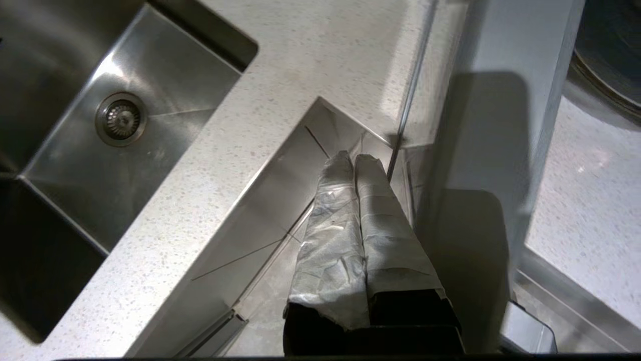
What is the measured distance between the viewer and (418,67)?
1.277 feet

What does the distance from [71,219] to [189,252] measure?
458 mm

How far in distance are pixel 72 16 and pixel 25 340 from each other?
574 mm

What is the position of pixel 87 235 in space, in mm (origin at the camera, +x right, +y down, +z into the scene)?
(-493, 108, 696)

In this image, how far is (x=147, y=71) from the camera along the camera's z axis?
71.6 centimetres

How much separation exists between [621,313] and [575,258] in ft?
0.230

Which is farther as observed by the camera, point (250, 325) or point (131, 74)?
point (250, 325)

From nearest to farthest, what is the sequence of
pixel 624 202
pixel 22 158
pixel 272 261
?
pixel 624 202
pixel 22 158
pixel 272 261

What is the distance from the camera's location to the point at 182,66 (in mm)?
702

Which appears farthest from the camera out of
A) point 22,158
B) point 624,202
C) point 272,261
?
point 272,261

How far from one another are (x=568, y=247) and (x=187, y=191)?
0.459 m

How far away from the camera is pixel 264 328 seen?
51.39 inches

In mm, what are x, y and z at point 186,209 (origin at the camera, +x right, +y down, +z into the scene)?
(-176, 33, 432)

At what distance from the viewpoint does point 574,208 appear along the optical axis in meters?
0.360

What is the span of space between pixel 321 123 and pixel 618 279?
0.389 meters

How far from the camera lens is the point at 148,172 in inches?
27.67

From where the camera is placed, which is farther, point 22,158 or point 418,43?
point 22,158

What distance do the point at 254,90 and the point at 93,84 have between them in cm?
53.1

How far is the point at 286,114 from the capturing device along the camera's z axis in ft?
1.379

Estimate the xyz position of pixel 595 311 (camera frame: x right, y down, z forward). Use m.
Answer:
(0.298, 0.137, 0.351)

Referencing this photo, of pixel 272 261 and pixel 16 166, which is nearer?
pixel 16 166

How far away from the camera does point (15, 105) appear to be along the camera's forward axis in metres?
0.650

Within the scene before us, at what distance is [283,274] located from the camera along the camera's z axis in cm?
129.4
